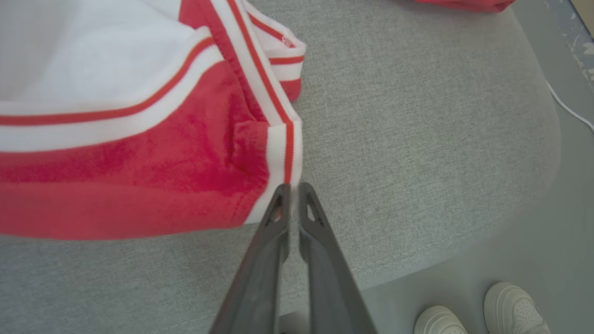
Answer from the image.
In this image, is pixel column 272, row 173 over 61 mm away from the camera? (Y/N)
Y
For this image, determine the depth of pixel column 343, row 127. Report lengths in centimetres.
Pixel column 343, row 127 sits about 15.7 cm away.
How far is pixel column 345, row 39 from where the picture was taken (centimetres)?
Roughly 16.8 cm.
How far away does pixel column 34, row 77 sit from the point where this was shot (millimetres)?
Maybe 133 mm.
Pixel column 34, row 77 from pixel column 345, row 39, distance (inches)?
~7.3 in
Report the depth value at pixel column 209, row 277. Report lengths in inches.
That's 5.4 in.
